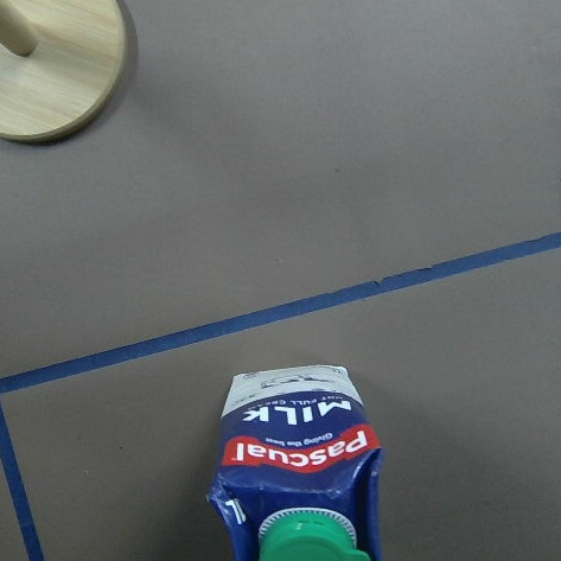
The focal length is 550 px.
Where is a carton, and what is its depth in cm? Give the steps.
Position in the image: (299, 466)
Opposite edges: (220, 463), (381, 463)
Span in pixels = 381 - 220 = 161 px
Physical span: about 5.5 cm
Depth = focal length * physical span / span in pixels = 550 * 5.5 / 161 = 18.8 cm
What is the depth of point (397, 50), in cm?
36.1
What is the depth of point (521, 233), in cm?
36.5
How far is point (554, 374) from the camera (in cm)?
36.7
